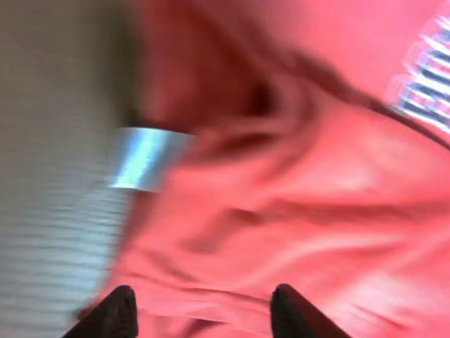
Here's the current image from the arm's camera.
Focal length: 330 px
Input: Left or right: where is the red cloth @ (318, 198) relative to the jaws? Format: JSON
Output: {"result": "right"}
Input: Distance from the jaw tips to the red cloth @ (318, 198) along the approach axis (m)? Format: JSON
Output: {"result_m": 0.094}
